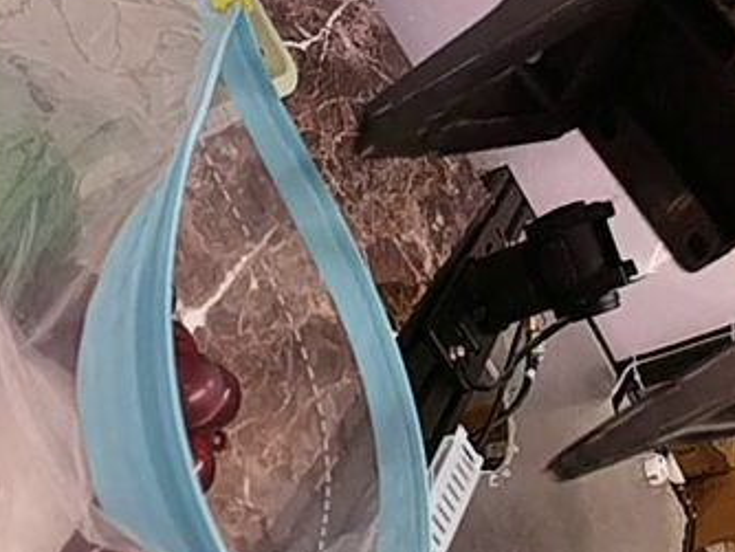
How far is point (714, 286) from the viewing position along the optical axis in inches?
30.56

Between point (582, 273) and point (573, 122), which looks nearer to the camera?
point (573, 122)

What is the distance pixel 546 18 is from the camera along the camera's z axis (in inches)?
5.61

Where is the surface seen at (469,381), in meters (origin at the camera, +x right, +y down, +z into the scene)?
(0.080, 0.083, 0.589)

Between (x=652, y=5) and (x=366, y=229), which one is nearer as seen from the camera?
(x=652, y=5)

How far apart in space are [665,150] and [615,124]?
0.053 ft

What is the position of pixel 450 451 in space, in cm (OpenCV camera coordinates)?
(6.1, 13.0, 54.6)

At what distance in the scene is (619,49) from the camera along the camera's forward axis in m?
0.172

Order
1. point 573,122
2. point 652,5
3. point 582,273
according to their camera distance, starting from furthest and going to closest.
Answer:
1. point 582,273
2. point 573,122
3. point 652,5

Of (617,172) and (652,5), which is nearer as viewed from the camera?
(652,5)

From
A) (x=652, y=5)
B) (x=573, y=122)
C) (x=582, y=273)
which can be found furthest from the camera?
(x=582, y=273)

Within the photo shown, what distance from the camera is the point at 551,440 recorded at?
0.680 m

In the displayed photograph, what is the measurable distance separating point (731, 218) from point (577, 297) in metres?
0.401

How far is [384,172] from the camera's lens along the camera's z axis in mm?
606

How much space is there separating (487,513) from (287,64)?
0.362 metres

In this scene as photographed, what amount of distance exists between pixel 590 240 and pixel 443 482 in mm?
209

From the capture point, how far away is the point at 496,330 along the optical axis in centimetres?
63.7

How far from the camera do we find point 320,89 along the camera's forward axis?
576 millimetres

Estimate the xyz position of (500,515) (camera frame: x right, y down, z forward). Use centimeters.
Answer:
(10.4, 18.9, 57.0)

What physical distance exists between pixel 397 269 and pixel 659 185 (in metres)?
0.396

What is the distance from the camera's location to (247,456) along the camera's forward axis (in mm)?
388

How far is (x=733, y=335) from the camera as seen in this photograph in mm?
789
